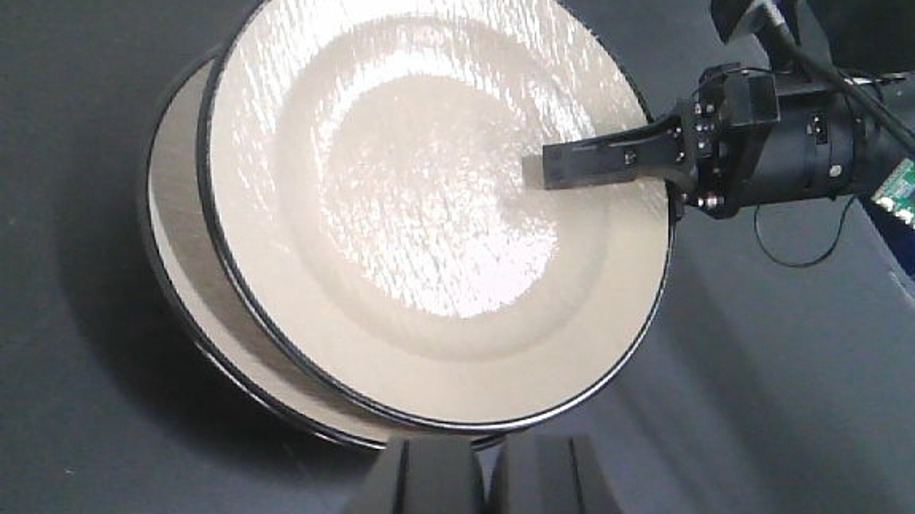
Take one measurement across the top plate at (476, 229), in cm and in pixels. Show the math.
Physical span ≈ 21.0 cm
Endpoints: (256, 10), (617, 370)
Span in the image = √((617 − 256)² + (370 − 10)²) = 510 px
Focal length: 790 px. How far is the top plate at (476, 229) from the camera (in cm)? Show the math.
Depth = focal length × physical span / span in the image = 790 × 21.0 / 510 = 32.5 cm
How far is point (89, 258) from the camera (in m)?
0.345
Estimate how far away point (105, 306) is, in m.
0.339
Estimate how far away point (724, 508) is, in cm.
46.0
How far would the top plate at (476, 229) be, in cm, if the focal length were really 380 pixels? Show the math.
Depth = focal length × physical span / span in the image = 380 × 21.0 / 510 = 15.6 cm
